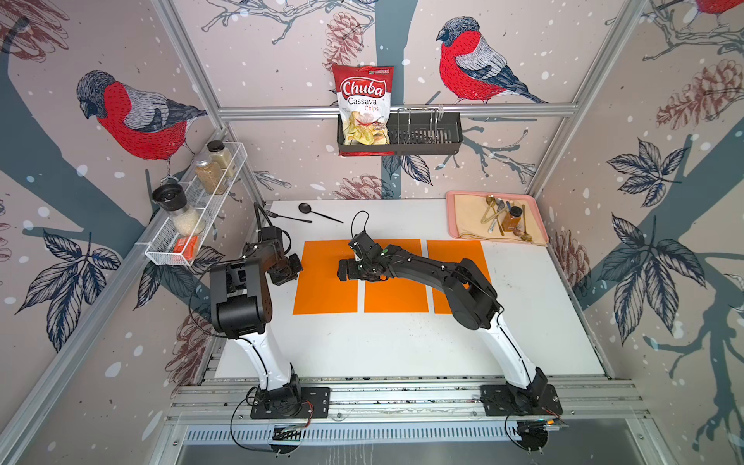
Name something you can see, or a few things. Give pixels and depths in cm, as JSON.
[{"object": "black lid rice jar", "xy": [171, 198], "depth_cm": 64.3}, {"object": "brown spice jar", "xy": [208, 173], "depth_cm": 76.3}, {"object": "tan spice jar", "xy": [219, 153], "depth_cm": 81.5}, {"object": "wooden stick utensil", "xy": [524, 231], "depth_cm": 110.6}, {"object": "black spoon", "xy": [304, 207], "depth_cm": 118.7}, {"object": "small amber bottle", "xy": [510, 221], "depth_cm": 106.9}]
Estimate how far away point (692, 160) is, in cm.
62.0
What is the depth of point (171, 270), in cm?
76.4
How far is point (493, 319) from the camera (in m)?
0.605
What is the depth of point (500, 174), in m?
1.211
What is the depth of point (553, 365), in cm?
79.9
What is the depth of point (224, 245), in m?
1.012
